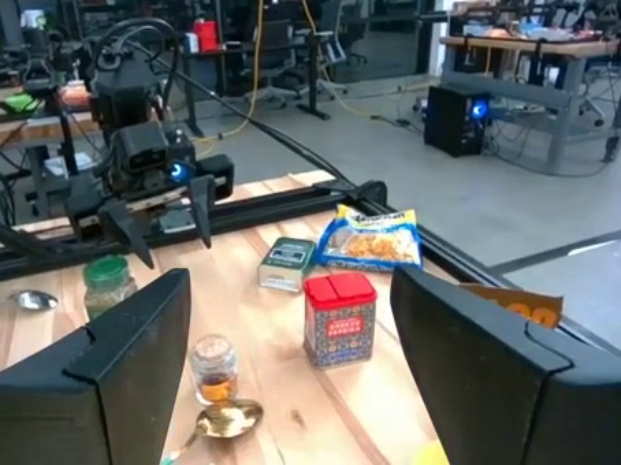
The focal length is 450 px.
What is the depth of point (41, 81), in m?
1.530
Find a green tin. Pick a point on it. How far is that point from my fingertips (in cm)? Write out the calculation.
Where the fingertips would meet: pixel (301, 291), depth ≈ 10.9 cm
Green tin: pixel (286, 261), depth ≈ 57.6 cm
Forward = object depth - fingertip depth = 57.6 - 10.9 = 46.7 cm
Right of the fingertips ≈ 2.5 cm
Down from the fingertips ≈ 4.1 cm
Distance = √(forward² + right² + down²) = √(46.7² + 2.5² + 4.1²) = 46.9 cm
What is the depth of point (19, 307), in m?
0.565
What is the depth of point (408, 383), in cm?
42.5
